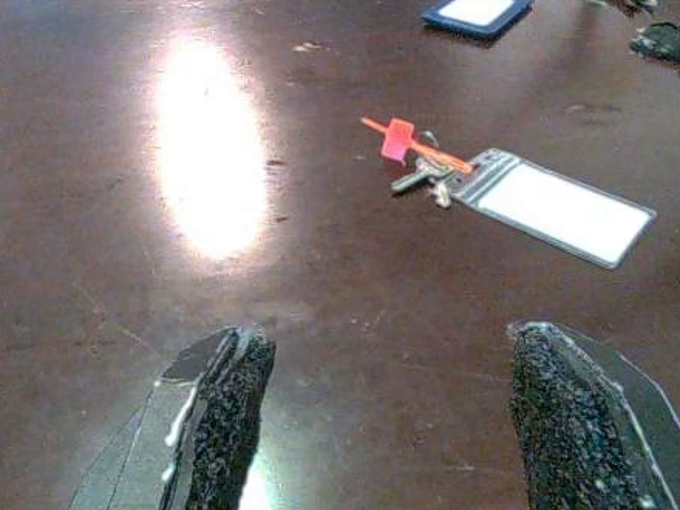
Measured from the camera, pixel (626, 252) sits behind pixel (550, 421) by 249 mm.
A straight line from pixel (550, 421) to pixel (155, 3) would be 657 mm long.
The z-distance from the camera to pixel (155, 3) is 642 mm.
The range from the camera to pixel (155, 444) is 74 mm.
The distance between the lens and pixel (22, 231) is 363 mm.
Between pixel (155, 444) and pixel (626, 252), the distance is 317 mm.
